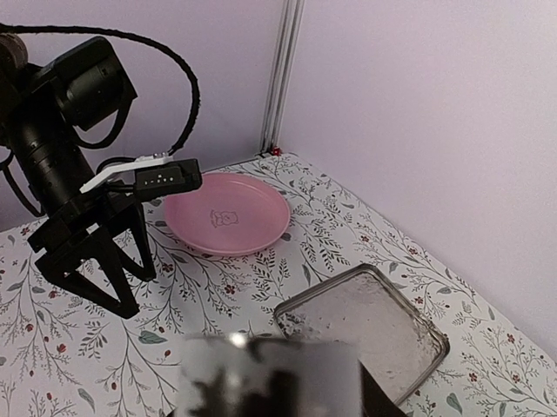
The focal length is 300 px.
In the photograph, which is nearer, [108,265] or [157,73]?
[108,265]

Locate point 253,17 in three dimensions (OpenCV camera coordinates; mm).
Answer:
(-52, -382, 513)

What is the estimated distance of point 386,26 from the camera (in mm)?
423

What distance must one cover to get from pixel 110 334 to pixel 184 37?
482mm

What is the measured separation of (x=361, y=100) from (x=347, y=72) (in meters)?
0.062

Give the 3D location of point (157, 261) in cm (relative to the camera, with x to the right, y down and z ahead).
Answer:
(-16.7, 7.4, 37.8)

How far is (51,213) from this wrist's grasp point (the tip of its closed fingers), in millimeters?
214

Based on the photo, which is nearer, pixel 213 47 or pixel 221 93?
pixel 213 47

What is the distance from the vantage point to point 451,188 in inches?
17.08

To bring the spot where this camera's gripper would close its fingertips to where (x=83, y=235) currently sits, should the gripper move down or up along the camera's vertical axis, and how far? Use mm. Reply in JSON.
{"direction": "up", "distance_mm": 31}

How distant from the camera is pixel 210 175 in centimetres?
52.0

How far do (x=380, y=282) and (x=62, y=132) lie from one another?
433 millimetres

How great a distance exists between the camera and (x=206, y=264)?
15.42 inches

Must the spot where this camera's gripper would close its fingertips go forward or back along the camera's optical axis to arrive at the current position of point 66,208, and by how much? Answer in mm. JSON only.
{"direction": "forward", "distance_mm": 79}

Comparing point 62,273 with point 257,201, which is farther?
point 257,201

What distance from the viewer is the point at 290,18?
54.3 centimetres

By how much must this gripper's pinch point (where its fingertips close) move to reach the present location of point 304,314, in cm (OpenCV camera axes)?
(2.9, 8.1, 25.9)

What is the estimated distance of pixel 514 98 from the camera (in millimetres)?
311

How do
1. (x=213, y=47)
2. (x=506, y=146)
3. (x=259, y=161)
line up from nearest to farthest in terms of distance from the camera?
(x=506, y=146), (x=213, y=47), (x=259, y=161)

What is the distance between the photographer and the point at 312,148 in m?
0.650

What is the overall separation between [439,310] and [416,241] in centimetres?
15.7

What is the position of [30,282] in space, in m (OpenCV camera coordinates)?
(-0.336, 0.103, 0.293)

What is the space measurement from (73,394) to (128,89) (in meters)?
0.303

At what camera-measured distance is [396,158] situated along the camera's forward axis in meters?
0.501

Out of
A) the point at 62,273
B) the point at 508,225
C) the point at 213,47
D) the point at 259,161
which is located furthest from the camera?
the point at 259,161

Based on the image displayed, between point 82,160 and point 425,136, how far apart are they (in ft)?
1.568

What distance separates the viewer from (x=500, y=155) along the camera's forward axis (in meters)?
0.354
